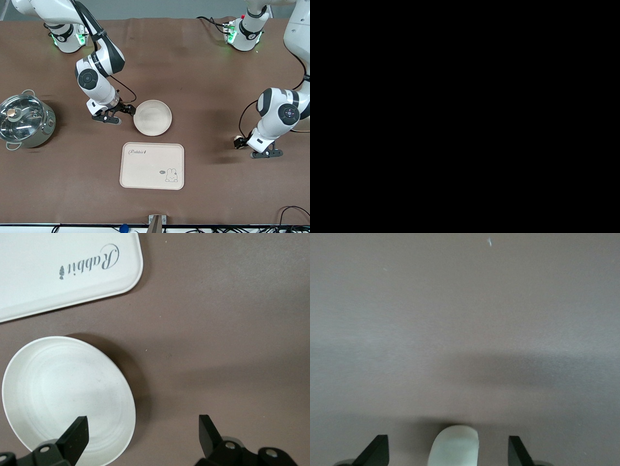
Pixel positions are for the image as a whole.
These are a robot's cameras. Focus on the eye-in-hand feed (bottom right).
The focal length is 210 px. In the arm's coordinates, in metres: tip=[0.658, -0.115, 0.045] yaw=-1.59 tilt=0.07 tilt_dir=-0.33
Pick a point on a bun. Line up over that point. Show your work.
Bun: pixel (453, 461)
Spot straight below the gripper: (448, 439)
Error right in the picture ≈ 0.004 m
Error up in the picture ≈ -0.014 m
Picture right, in the arm's axes = (cos(yaw), sin(yaw)) = (cos(-1.59), sin(-1.59)) = (-0.019, -1.000)
Picture up, in the arm's axes = (-sin(yaw), cos(yaw)) = (1.000, -0.019)
Move = error right × picture right + error up × picture up = 0.004 × (-0.019, -1.000) + (-0.014) × (1.000, -0.019) = (-0.014, -0.004) m
Goal = tip + move = (0.658, -0.115) + (-0.014, -0.004) = (0.644, -0.119) m
Length of the move = √((-0.014)² + (-0.004)²) = 0.015 m
Lined up before the move (within 0.02 m)? 0.015 < 0.02, so yes
